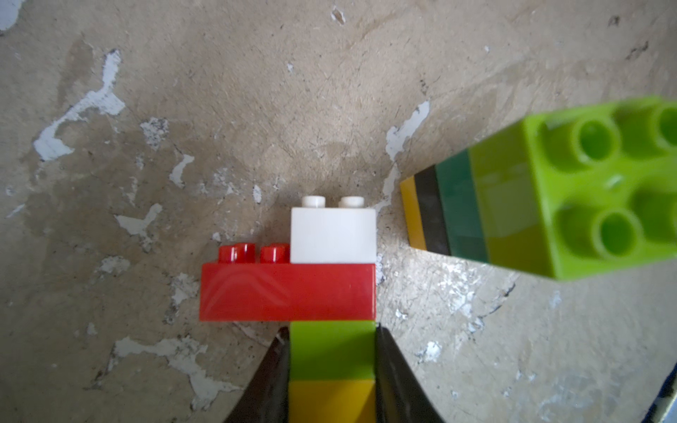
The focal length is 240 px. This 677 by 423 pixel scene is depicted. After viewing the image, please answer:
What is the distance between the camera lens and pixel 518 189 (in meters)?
0.052

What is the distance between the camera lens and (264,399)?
62 millimetres

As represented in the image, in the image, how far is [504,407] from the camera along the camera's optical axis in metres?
0.119

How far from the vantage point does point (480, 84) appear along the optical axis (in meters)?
0.131

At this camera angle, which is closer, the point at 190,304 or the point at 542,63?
the point at 190,304

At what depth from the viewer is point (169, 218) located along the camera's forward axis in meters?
0.116

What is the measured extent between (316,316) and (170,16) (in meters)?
0.158

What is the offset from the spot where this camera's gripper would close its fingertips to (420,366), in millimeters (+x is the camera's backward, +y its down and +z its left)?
(-23, 24, -42)

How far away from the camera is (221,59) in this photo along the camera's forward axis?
12.4 centimetres

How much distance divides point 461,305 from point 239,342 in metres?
0.112

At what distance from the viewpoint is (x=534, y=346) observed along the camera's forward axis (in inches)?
4.81

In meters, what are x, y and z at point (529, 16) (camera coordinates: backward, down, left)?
(-0.136, -0.103, -0.111)

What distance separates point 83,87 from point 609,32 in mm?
289

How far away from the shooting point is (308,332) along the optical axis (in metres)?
0.085

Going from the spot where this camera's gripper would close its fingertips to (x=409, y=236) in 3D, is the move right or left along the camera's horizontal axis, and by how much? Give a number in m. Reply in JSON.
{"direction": "right", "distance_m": 0.037}

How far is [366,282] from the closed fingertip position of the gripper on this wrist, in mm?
29

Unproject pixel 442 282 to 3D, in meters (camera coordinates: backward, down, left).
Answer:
(-0.122, 0.036, -0.055)

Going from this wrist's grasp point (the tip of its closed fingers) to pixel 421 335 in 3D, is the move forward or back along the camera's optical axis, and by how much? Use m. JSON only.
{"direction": "forward", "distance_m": 0.024}

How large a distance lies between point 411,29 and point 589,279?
0.159 m

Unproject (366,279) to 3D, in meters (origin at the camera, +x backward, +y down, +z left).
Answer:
(-0.087, 0.024, -0.011)

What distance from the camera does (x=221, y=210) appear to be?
0.387 ft

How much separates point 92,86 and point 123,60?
20 millimetres

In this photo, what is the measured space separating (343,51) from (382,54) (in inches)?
0.85
